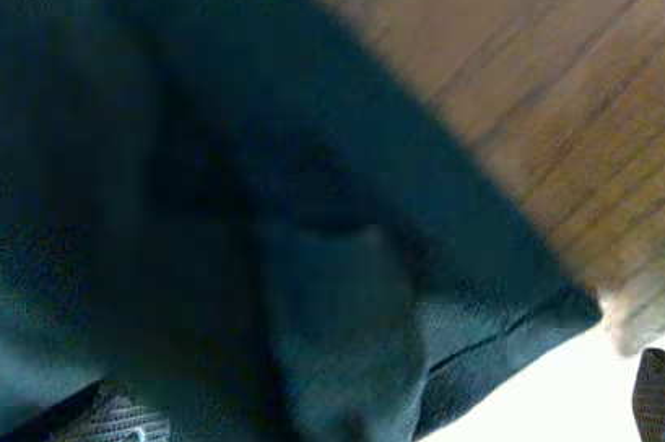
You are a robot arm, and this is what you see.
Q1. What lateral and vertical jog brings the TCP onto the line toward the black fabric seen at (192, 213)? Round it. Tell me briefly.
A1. You'd go 3 centimetres to the left and 3 centimetres up.

